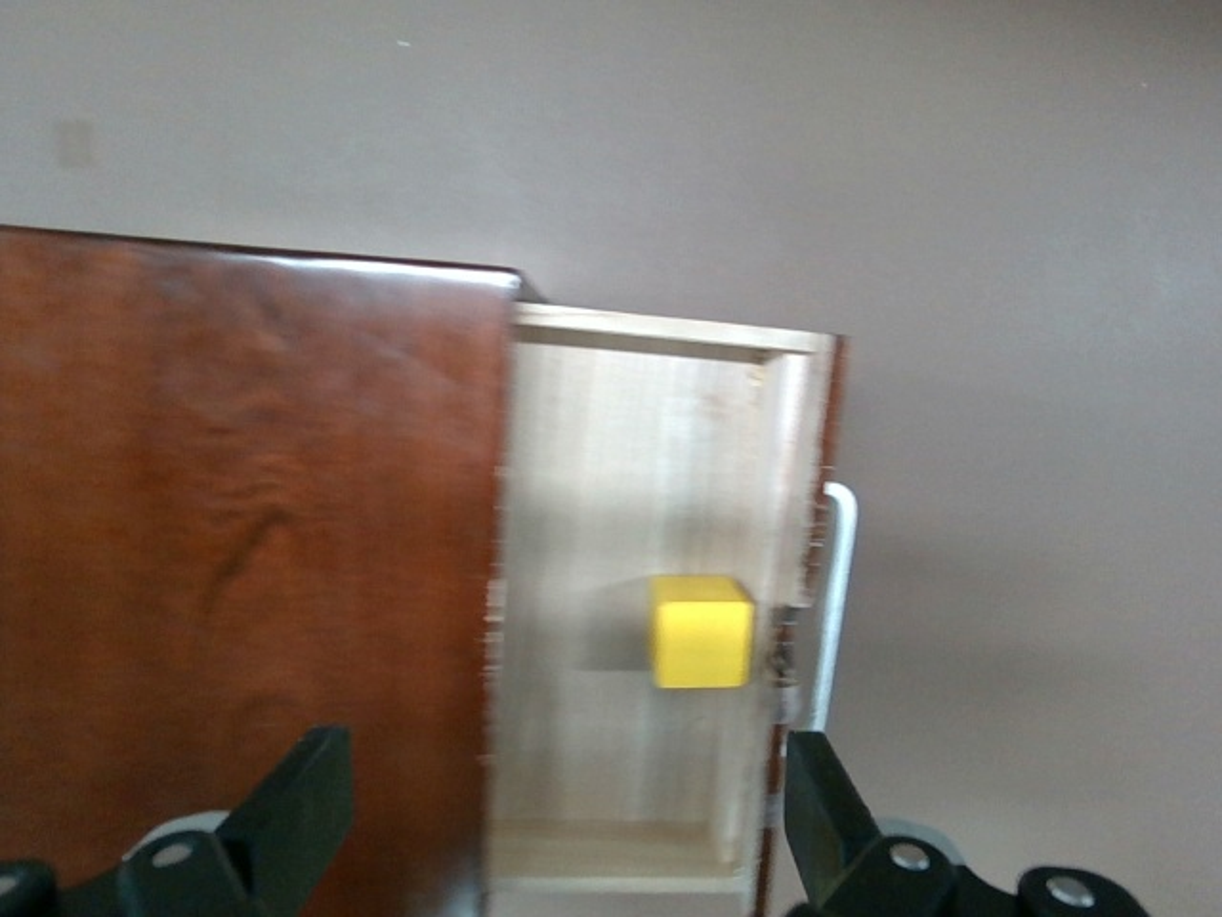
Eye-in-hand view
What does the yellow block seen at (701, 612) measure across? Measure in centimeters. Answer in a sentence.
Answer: To fit around the yellow block seen at (701, 612), the fingers should spread 5.4 cm.
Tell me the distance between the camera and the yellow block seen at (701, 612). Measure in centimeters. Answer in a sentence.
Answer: The yellow block seen at (701, 612) has a depth from the camera of 39.9 cm.
